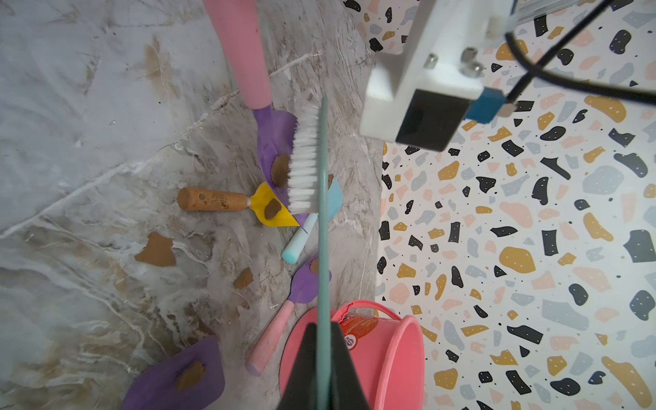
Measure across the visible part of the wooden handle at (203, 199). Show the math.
Real span ≈ 8.2 cm
Edge pixels: (177, 198), (248, 201)
Apparent span = √((248 - 177)² + (201 - 198)²) = 71 px
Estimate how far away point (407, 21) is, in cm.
65.0
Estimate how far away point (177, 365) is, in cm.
23.8
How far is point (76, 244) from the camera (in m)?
0.191
